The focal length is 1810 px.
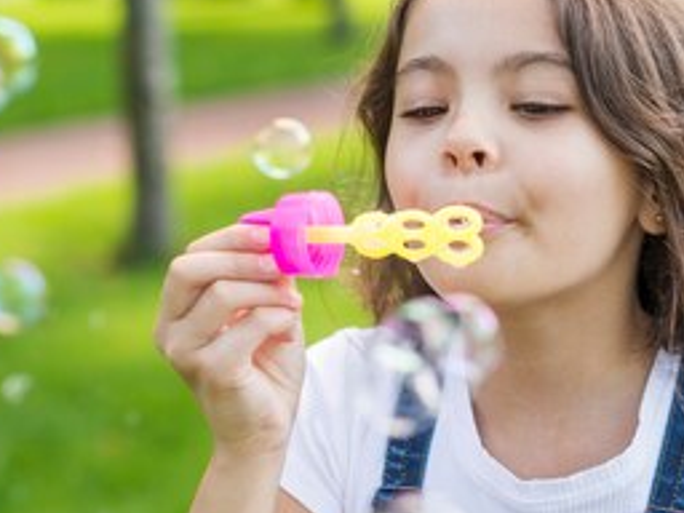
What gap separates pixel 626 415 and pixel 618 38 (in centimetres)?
35

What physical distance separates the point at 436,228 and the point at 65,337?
526 centimetres

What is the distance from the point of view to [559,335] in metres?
1.69

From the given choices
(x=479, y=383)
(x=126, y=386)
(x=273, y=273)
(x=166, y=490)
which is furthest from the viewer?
(x=126, y=386)

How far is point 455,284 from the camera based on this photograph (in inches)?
60.6

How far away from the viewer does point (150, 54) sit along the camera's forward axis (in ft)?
24.1

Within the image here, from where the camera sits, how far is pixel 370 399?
1741mm

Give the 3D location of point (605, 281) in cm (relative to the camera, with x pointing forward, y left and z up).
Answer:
(170, -25, -2)

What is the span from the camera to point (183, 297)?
1463mm

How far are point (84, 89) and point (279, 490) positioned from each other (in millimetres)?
13389

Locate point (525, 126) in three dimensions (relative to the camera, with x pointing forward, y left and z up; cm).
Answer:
(157, -16, 11)

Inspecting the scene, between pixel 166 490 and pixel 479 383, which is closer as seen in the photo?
pixel 479 383

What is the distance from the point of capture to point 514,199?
1.53m

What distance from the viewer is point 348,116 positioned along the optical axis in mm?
1913

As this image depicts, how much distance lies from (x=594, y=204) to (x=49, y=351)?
16.5 feet

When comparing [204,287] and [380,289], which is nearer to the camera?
[204,287]

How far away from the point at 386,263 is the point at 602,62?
45cm

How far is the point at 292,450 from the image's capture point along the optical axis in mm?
1735

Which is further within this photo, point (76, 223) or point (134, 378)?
point (76, 223)

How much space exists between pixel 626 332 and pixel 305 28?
18.4 meters

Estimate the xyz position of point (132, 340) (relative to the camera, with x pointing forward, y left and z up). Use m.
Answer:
(6.50, 0.74, -0.30)

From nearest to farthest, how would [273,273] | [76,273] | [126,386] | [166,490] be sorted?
[273,273]
[166,490]
[126,386]
[76,273]

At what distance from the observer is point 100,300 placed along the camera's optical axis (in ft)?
23.4
